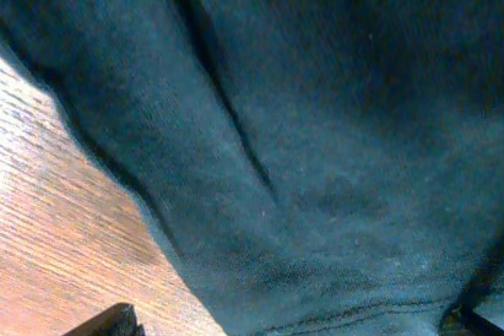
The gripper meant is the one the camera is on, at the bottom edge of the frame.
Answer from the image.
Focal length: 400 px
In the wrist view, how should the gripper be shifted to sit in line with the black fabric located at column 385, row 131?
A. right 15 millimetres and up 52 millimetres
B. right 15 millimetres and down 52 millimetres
A.
